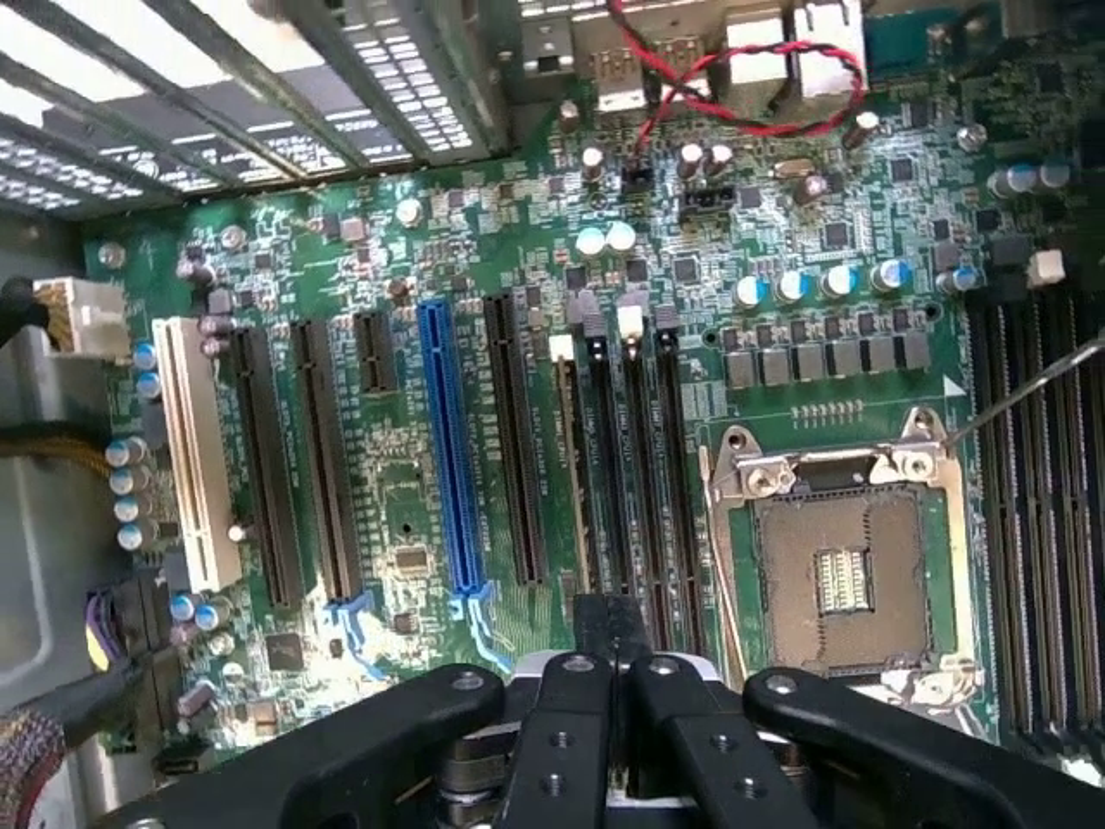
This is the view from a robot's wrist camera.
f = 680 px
Tell me how wide the empty CPU socket at (x=841, y=572) is. Tell me briefly.
Answer:
4.7 cm, roughly.
Straight-line distance, the empty CPU socket at (x=841, y=572) to the motherboard at (x=432, y=259)? Tell me briefly.
Answer:
My estimate is 16.0 cm.
What's the range from the camera to the empty CPU socket at (x=841, y=572)? Tell me briefly.
Answer:
That's 20.8 cm.
